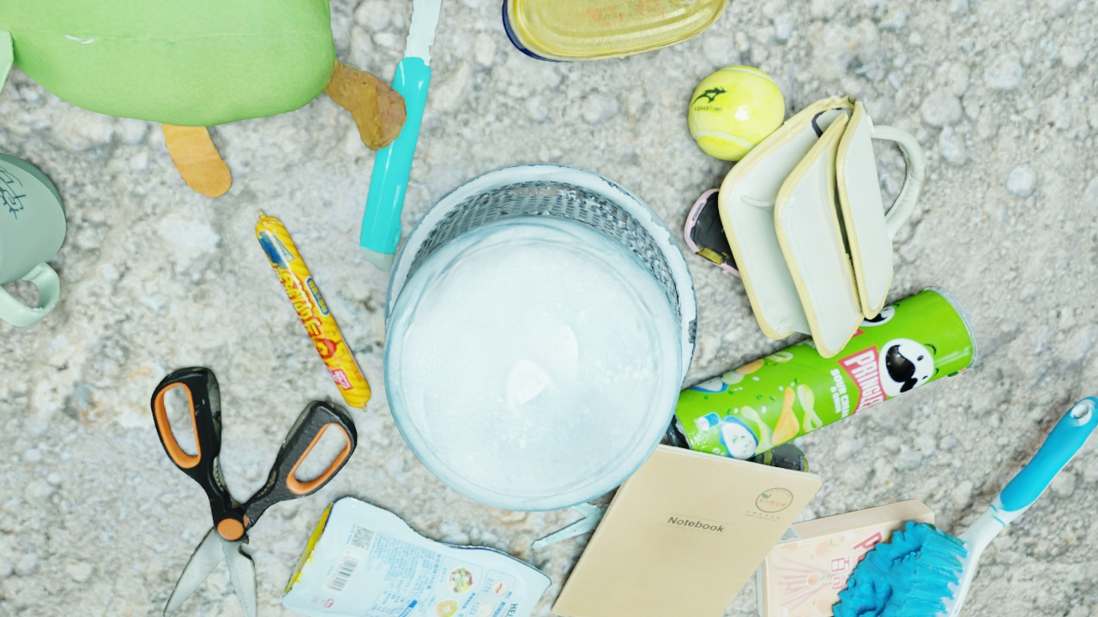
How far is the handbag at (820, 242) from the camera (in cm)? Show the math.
Edges: (825, 98), (825, 357)
True size parallel to the image plane: about 18.5 cm
Size in pixels = 357 - 98 = 259 px
Focal length: about 790 px
Depth = focal length * true size / size in pixels = 790 * 18.5 / 259 = 56.4 cm
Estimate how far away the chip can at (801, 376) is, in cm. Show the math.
Edges: (671, 443), (968, 319)
True size parallel to the image plane: about 25.1 cm
Size in pixels = sqrt((968 - 671)^2 + (443 - 319)^2) = 322 px
Depth = focal length * true size / size in pixels = 790 * 25.1 / 322 = 61.6 cm
